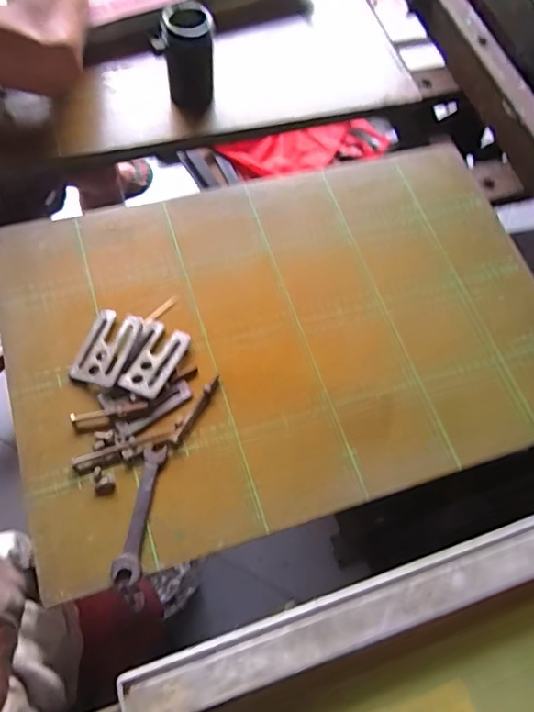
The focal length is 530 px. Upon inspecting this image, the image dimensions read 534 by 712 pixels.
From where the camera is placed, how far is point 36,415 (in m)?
0.515

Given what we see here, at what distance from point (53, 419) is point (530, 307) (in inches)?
20.75

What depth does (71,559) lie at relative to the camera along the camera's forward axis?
1.529 feet

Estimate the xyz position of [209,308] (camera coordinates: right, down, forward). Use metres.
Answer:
(-0.062, -0.051, 0.578)

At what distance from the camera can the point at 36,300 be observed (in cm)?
56.7

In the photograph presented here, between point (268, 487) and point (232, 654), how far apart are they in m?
0.145

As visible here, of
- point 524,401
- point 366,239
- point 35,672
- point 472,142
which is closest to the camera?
point 35,672

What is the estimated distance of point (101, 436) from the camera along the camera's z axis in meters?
0.505

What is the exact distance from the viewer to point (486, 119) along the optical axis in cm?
92.2

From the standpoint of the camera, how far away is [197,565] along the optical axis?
1.023m

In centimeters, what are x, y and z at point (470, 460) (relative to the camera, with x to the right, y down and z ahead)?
(20.4, 10.4, 53.6)

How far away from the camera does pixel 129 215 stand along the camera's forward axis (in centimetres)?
62.0

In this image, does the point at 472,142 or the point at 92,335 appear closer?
the point at 92,335

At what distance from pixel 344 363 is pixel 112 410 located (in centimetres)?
24.7

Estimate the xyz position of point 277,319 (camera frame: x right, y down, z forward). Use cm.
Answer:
(1.2, -4.0, 58.3)

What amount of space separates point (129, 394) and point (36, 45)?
1.352 ft

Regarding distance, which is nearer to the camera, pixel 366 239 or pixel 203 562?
pixel 366 239

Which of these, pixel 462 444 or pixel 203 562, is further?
pixel 203 562

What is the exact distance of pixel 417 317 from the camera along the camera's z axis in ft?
1.990

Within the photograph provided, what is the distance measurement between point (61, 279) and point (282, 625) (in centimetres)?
40.6

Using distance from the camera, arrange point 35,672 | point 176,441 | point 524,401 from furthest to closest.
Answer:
1. point 524,401
2. point 176,441
3. point 35,672

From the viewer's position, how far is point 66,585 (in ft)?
1.500

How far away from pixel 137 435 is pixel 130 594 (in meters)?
0.279
